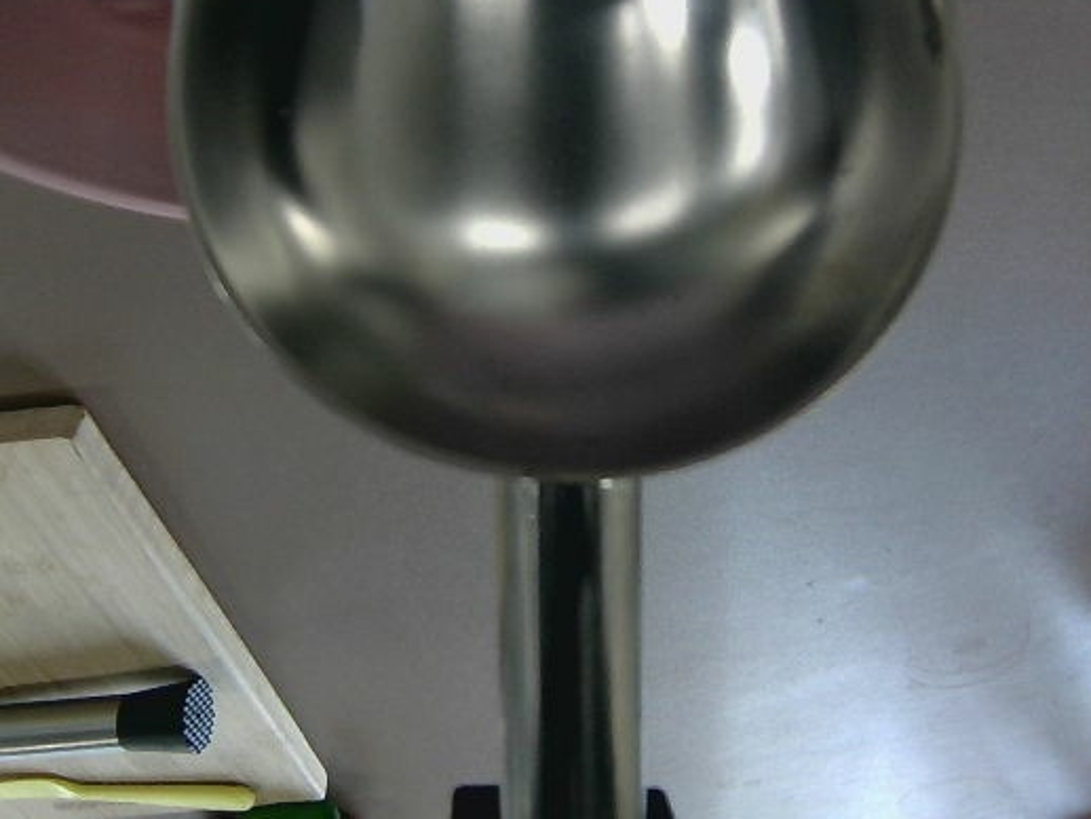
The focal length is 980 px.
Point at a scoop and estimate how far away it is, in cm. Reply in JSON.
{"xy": [564, 102], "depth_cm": 12.2}
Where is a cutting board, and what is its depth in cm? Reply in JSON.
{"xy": [20, 507], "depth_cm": 36.2}
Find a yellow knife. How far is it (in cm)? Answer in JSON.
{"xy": [20, 788], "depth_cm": 52.5}
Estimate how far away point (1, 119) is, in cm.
16.9
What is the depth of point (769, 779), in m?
0.590
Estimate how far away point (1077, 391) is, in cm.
35.2
